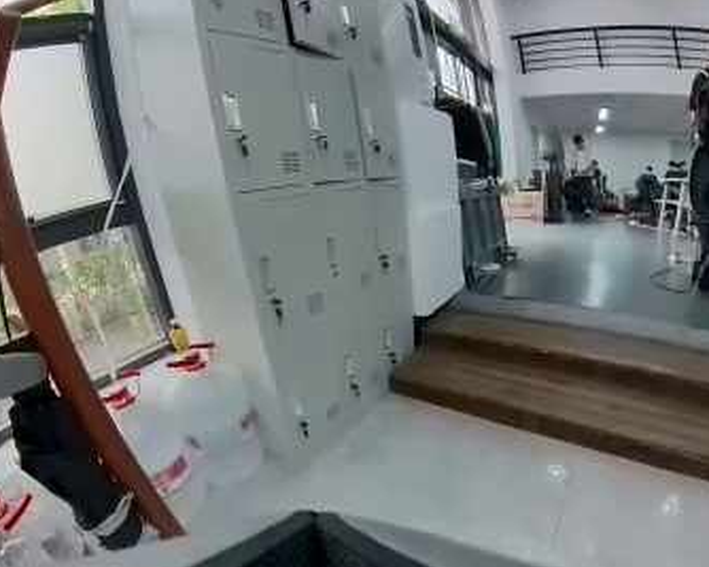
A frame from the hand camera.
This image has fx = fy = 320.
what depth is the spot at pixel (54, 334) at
The depth is 0.200 meters.
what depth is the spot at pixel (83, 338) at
The depth is 1.058 meters.
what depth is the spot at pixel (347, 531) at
The depth is 0.080 meters.
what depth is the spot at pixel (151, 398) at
The depth is 0.845 meters.
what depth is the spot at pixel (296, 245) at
The depth is 0.975 meters.
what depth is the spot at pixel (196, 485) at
The depth is 0.851 meters.
